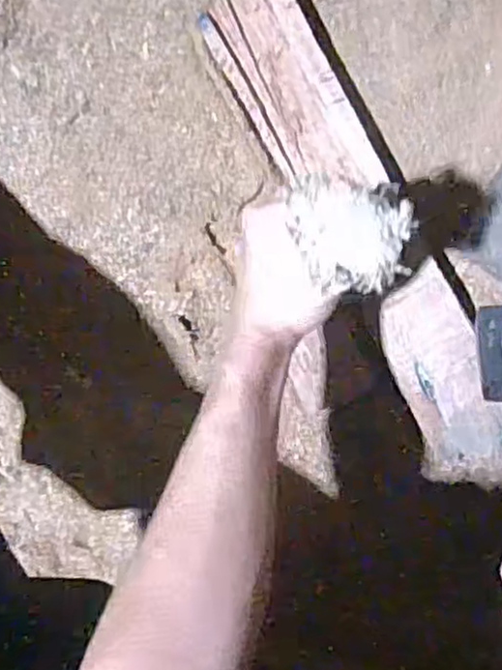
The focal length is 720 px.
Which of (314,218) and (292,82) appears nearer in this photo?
(314,218)

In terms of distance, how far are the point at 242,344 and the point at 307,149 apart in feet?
0.804

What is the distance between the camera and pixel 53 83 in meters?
0.608

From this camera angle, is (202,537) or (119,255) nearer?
(202,537)

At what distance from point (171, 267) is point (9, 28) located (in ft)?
0.805

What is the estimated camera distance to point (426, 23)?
1.999ft

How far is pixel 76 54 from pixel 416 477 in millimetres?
463

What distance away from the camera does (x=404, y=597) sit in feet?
2.017

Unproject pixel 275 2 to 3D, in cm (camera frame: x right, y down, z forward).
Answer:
(2.0, -27.7, 58.2)

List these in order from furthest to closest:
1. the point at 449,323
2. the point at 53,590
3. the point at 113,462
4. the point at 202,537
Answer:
1. the point at 113,462
2. the point at 449,323
3. the point at 53,590
4. the point at 202,537

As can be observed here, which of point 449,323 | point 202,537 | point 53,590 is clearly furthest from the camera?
point 449,323

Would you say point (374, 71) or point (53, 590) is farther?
point (374, 71)

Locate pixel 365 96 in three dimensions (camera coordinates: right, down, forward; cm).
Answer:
(10.0, -21.0, 62.0)

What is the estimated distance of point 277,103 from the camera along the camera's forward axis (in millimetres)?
592

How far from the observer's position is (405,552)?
2.037ft

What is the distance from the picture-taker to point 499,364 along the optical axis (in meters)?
0.440

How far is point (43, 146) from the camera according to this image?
0.612 metres

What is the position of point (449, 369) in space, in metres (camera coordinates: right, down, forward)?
(0.161, 0.028, 0.587)

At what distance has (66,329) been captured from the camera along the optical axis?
64.7 centimetres

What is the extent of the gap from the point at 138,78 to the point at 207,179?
104mm

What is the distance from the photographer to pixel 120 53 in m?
0.609

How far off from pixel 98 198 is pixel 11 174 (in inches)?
3.00

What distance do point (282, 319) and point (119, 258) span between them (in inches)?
9.44
